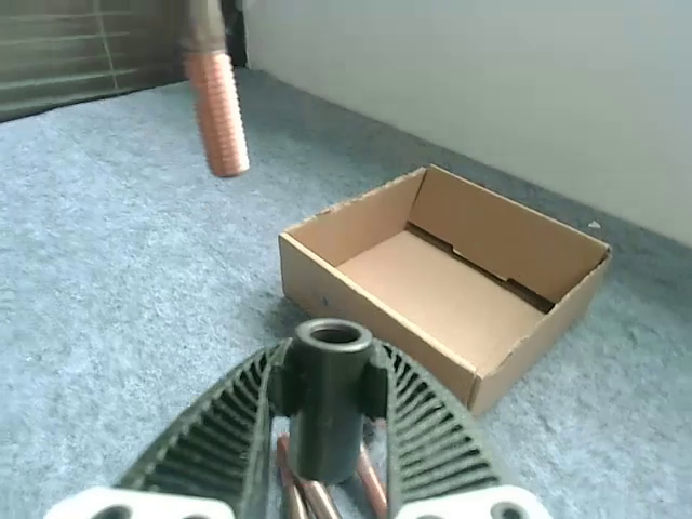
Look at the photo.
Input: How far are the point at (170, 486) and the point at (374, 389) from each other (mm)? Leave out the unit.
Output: 49
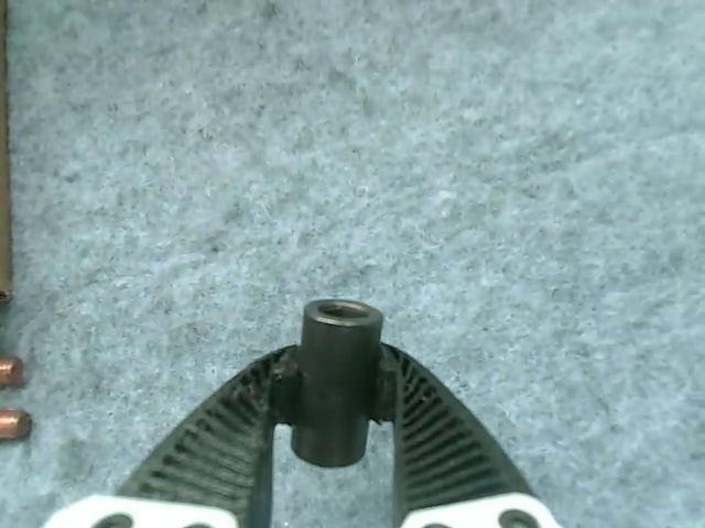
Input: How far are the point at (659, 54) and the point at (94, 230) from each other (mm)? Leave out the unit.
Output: 208
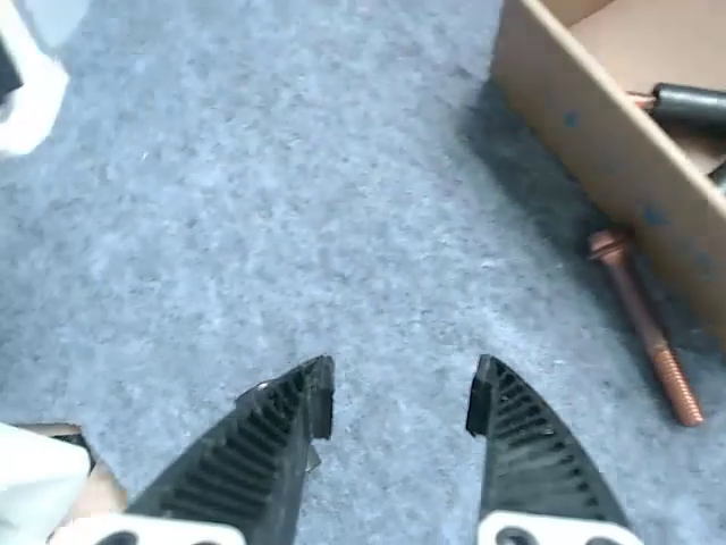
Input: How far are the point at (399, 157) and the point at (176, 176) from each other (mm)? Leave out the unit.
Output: 96
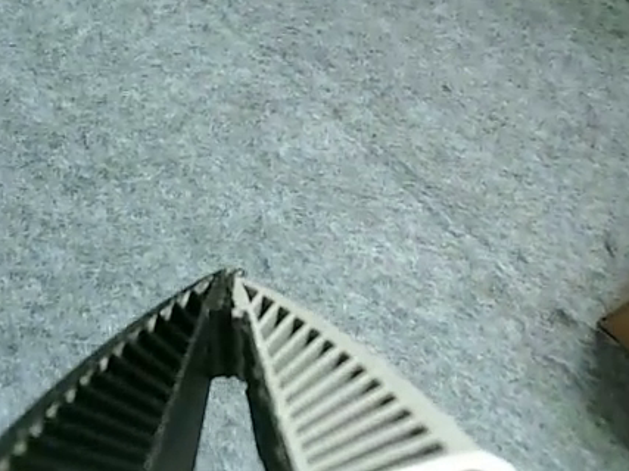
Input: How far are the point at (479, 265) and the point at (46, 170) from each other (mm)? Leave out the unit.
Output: 150
